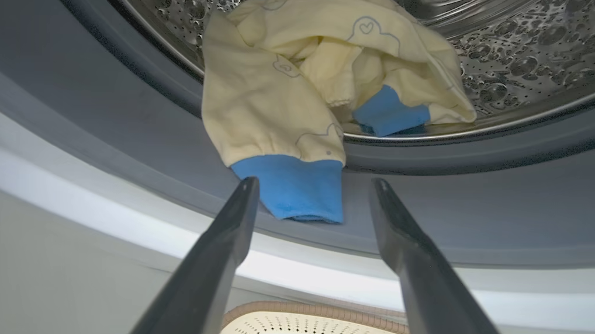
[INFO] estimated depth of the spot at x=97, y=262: 49.0 centimetres
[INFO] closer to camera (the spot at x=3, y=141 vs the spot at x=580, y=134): The spot at x=580, y=134
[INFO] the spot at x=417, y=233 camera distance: 7.7 centimetres
